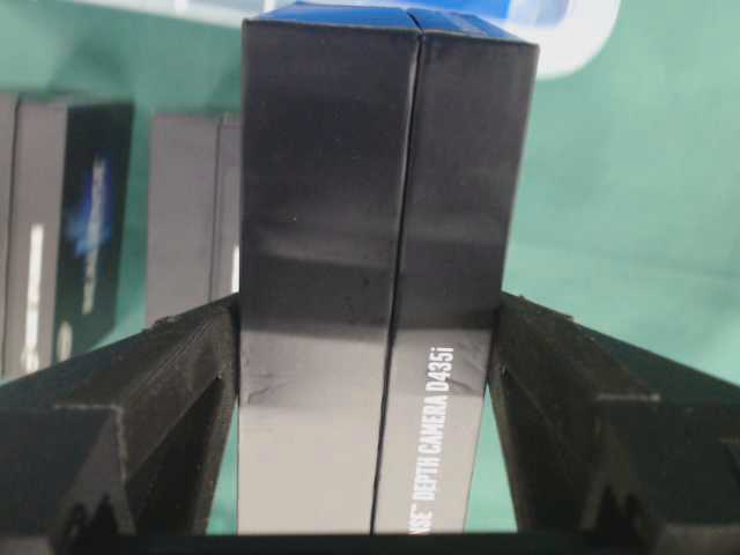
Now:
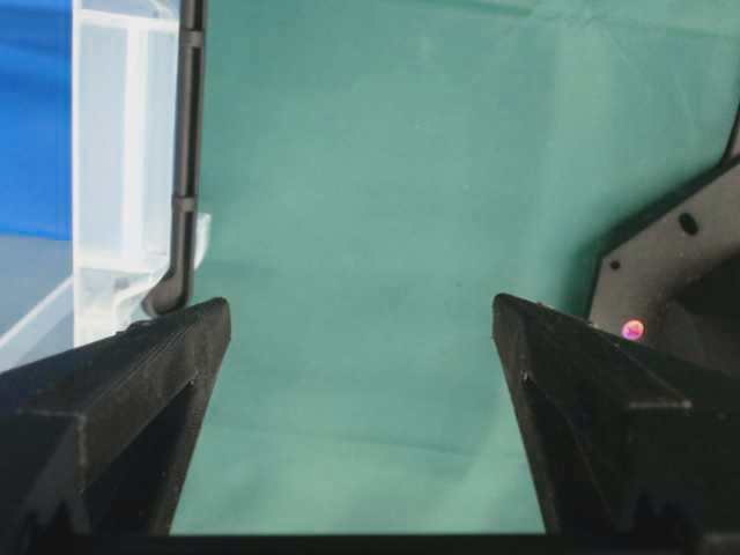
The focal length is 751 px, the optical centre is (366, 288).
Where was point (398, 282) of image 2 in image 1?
[711, 96]
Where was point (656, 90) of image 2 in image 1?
out of view
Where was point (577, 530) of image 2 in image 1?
on the gripper
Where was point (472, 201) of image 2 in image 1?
out of view
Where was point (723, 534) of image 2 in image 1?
on the gripper
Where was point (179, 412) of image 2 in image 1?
on the gripper
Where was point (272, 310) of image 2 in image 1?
[581, 120]
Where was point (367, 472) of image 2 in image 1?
[648, 302]
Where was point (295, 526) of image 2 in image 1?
hidden
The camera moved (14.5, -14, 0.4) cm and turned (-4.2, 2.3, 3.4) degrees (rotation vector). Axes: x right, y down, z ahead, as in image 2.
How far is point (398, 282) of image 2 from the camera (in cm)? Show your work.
Match in image 1: (711, 96)
Lens distortion: small
With the camera's turn undone = (711, 96) rotated by (4.2, -2.3, -3.4) degrees = (669, 20)
Disparity in x = 669 - 398 = 271 px
Pixels from centre = 669 - 366 = 303 px
Depth = (focal length * move right - pixels from centre * move ahead) / disparity = (751 * 14.5 - 303 * 0.4) / 271 = (10889.5 - 121.2) / 271 = 10768.3 / 271 = 39.7 cm
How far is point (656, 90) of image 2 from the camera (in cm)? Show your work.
Match in image 1: out of view, so can't triangulate
Estimated depth ≈ 36.1 cm
